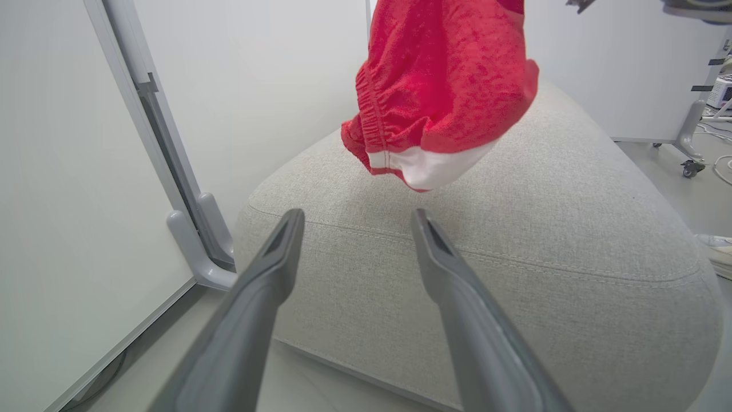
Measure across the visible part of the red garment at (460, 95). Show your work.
Physical size ≈ 11.6 cm
Edge pixels: (358, 95), (534, 95)
Size in the image = 534 − 358 = 176 px
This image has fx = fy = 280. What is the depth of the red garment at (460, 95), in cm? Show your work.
Distance = focal length × physical size / size in the image = 280 × 11.6 / 176 = 18.5 cm
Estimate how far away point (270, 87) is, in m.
0.784
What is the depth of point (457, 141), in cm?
18.0
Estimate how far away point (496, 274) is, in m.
0.253
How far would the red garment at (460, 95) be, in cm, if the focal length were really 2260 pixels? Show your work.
Distance = focal length × physical size / size in the image = 2260 × 11.6 / 176 = 149.0 cm
